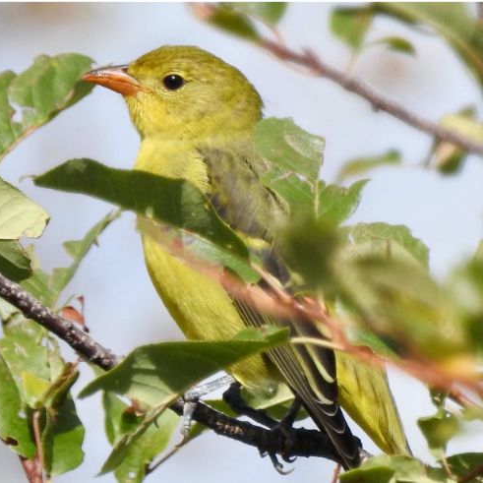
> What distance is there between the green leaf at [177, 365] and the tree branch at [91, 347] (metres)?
distance from the green leaf at [177, 365] to the tree branch at [91, 347] is roughly 0.137 m
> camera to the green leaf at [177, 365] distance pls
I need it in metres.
From the lens, the green leaf at [177, 365] is about 0.442 m away.
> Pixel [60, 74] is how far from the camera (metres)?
The scene depth at pixel [60, 74] is 0.649 m.
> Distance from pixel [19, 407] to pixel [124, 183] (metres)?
The vector from pixel [124, 183] to pixel [19, 407] has a length of 0.193 m.
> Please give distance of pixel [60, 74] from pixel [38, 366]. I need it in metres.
Measured in 3D, the distance from pixel [60, 74] to pixel [38, 366] is 0.124 m.
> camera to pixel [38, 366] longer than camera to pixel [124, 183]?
Yes.
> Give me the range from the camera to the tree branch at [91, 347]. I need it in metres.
The tree branch at [91, 347] appears at a camera distance of 0.573 m.
